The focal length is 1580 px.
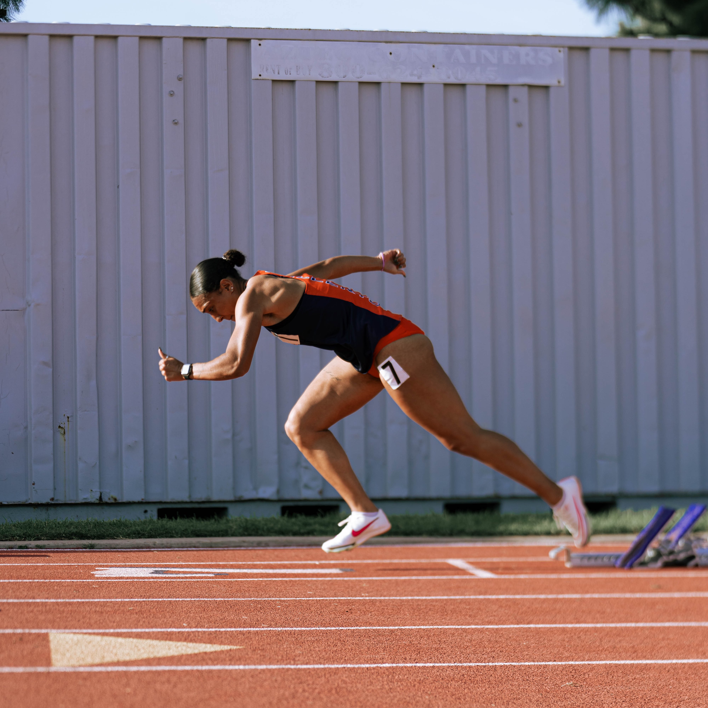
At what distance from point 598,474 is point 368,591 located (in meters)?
6.60

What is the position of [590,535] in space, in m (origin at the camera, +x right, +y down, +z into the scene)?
(1.31, 1.01, 8.74)

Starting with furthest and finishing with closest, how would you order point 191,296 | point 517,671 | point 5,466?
point 5,466 > point 191,296 > point 517,671

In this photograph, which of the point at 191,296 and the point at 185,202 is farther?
the point at 185,202

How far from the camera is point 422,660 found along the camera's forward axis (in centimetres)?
641

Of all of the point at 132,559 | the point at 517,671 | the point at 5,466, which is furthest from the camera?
the point at 5,466

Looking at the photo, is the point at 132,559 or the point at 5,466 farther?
the point at 5,466

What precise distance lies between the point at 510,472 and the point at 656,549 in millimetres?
4194

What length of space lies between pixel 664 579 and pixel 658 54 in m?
7.09

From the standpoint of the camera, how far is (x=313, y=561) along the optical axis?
441 inches

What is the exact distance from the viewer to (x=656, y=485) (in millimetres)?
15453

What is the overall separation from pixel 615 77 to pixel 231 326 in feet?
15.8

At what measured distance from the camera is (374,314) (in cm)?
788

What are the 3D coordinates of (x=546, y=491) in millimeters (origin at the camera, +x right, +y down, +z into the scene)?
(978, 702, 8023)

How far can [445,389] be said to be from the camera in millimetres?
7719

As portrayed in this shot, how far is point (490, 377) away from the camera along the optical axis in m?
15.0

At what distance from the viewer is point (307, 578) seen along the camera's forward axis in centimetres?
985

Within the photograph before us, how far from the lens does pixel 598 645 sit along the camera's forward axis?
23.8 ft

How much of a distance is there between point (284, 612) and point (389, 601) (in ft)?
3.24

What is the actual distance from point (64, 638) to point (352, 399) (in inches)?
96.1

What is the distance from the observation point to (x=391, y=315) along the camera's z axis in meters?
7.96

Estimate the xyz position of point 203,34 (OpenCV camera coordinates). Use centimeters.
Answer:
(-138, -292, 1440)
